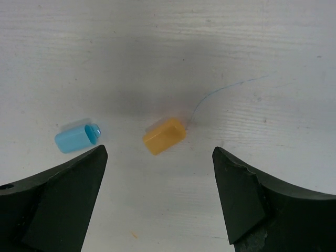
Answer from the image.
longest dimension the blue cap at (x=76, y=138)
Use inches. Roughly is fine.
2 in

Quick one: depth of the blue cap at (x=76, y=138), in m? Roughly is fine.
0.21 m

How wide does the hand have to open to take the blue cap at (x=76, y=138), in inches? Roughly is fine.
1 in

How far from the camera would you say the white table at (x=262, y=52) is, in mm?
178 mm

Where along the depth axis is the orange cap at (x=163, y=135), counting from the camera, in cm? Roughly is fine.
20 cm

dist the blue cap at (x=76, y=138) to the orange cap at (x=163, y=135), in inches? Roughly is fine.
4 in

